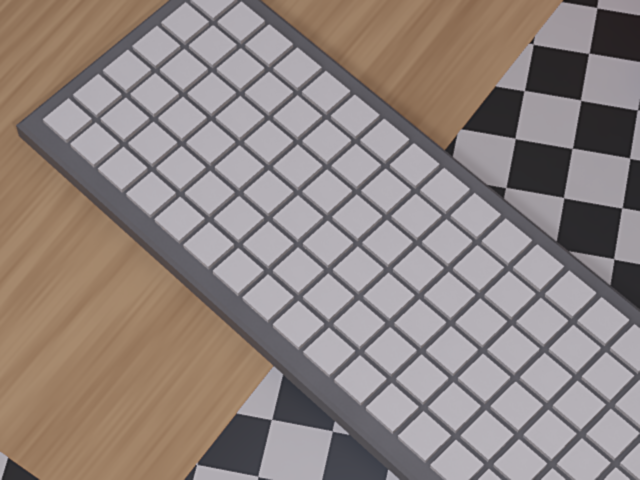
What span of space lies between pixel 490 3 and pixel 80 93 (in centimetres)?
20.6

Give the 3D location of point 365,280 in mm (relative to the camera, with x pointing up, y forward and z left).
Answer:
(-18, 888, -20)

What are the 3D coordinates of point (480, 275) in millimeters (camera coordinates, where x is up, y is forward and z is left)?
(-16, 888, -72)

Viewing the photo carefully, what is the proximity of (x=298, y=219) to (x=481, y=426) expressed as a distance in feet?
0.422

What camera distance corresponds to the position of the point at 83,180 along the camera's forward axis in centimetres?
91.7

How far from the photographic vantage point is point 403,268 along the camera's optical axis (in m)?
0.890

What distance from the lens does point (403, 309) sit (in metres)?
0.884

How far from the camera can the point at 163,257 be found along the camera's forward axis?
90.0cm

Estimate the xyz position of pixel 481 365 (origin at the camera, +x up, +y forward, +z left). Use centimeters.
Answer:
(-5.5, 86.7, -7.0)

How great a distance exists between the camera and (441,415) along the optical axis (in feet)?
2.810

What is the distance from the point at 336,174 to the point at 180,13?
0.378ft

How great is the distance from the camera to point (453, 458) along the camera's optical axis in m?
0.847

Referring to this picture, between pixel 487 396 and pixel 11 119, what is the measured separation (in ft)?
0.878

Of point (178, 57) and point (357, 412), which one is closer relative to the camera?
point (357, 412)

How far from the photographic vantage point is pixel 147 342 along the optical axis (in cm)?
89.3

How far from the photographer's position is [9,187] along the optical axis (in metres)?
0.932

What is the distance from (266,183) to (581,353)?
0.536ft

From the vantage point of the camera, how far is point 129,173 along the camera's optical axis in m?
0.915

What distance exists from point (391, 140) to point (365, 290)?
7.7 cm

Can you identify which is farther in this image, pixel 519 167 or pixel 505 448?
pixel 519 167

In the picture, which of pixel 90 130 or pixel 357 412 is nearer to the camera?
pixel 357 412
